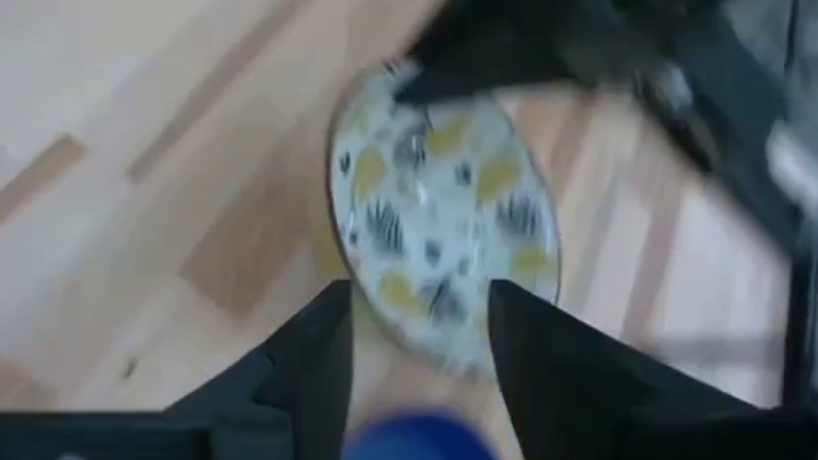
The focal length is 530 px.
Moving straight along its axis, the tool tip reaches the level of the yellow patterned bowl seen at (439, 195) after 12.9 centimeters.
Straight-line range from the fingertips to the blue bowl seen at (418, 454): 23.5 centimeters.
The lateral shift required before the jaws line up with the yellow patterned bowl seen at (439, 195) is 2.0 centimeters right.
